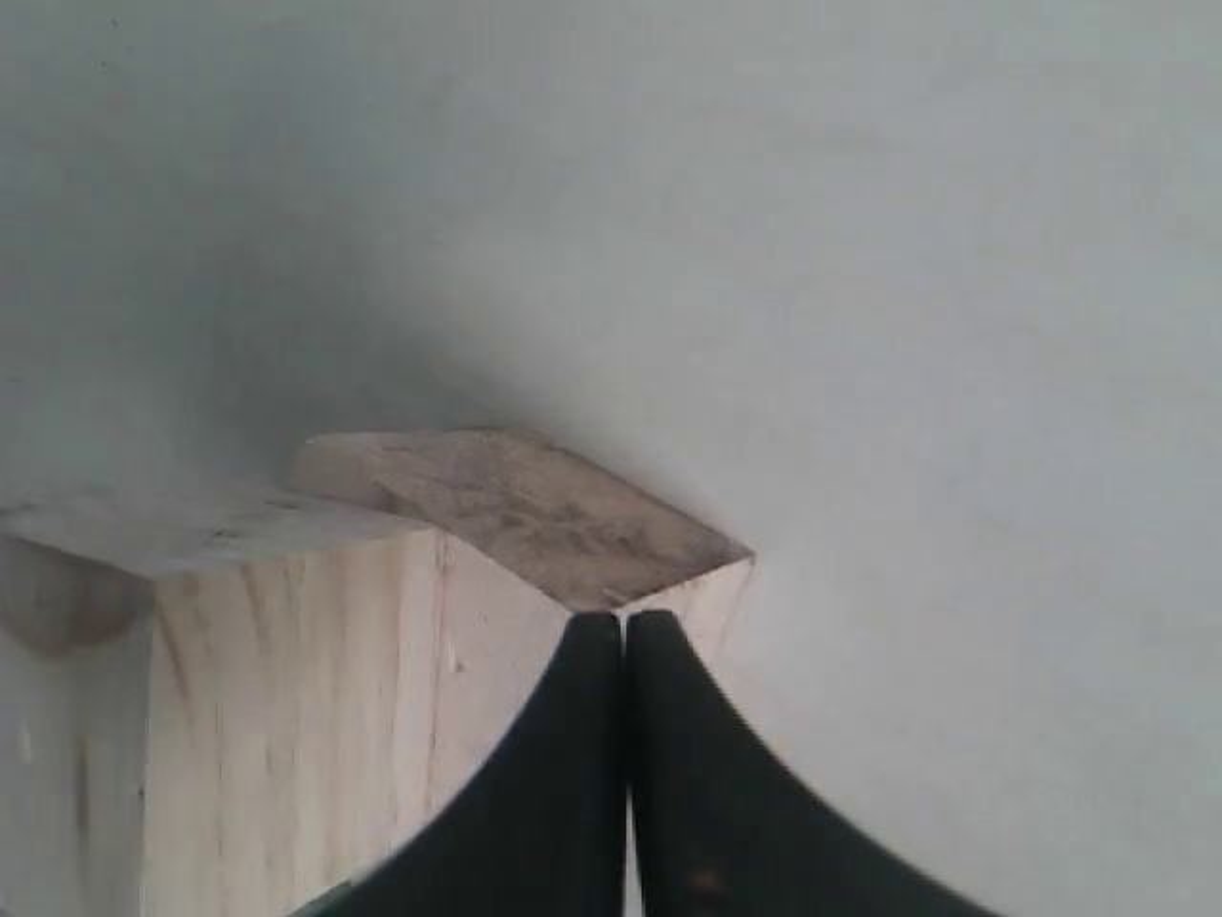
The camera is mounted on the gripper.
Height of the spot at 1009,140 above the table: 0.0 cm.
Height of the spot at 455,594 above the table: 7.9 cm.
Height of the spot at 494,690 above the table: 8.0 cm.
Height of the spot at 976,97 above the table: 0.0 cm.
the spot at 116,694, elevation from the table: 14.2 cm.
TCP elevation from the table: 11.7 cm.
